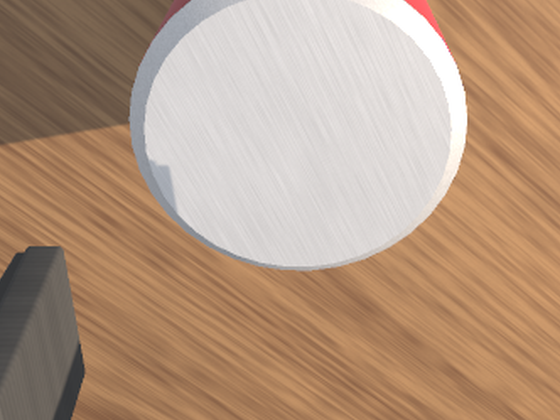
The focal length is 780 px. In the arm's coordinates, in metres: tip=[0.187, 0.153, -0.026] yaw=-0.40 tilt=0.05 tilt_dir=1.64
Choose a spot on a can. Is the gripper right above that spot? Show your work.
Can: at (299, 88)
Going straight down, the gripper lands at: (343, 156)
Gap right in the image ≈ -0.009 m
Gap up in the image ≈ 0.017 m
Image right, in the arm's axes = (cos(yaw), sin(yaw)) = (cos(-0.40), sin(-0.40)) = (0.921, -0.389)
Image up, in the arm's axes = (-sin(yaw), cos(yaw)) = (0.389, 0.921)
Move = gap right · image right + gap up · image up = -0.009 · (0.921, -0.389) + 0.017 · (0.389, 0.921) = (-0.002, 0.019) m
New position = tip + move = (0.187, 0.153) + (-0.002, 0.019) = (0.185, 0.172) m
Length of the move = √((-0.002)² + 0.019²) = 0.019 m
Lined up (within 0.02 m)? 0.019 < 0.02, so yes
